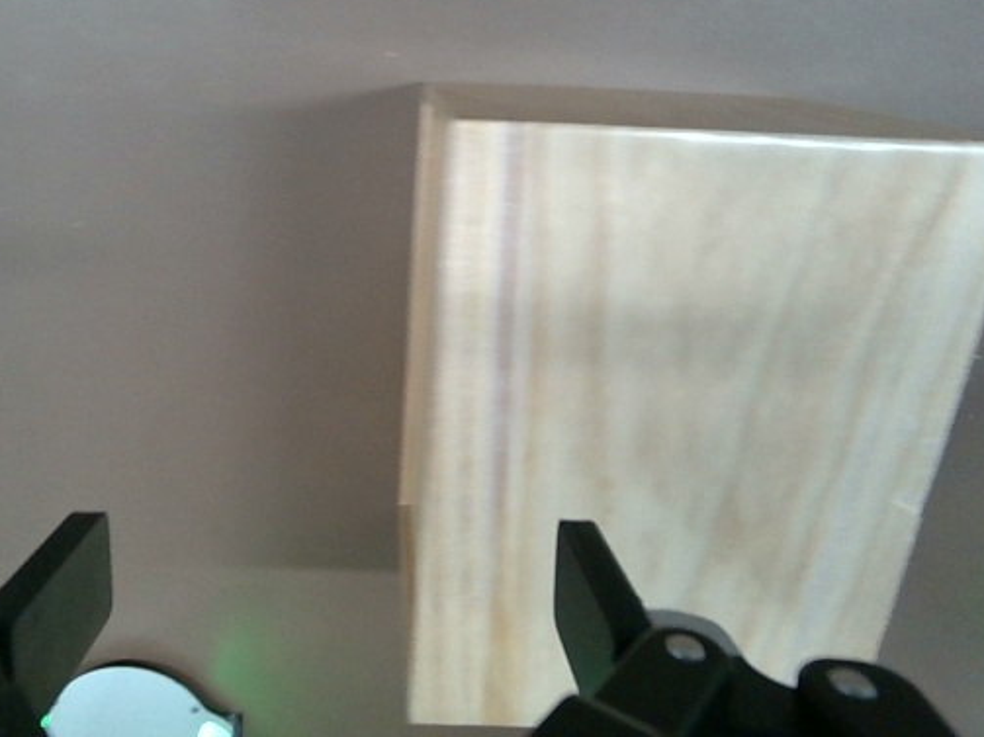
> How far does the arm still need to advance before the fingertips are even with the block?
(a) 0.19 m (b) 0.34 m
a
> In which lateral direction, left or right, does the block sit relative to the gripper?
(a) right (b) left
a
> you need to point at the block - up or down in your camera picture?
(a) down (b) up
b
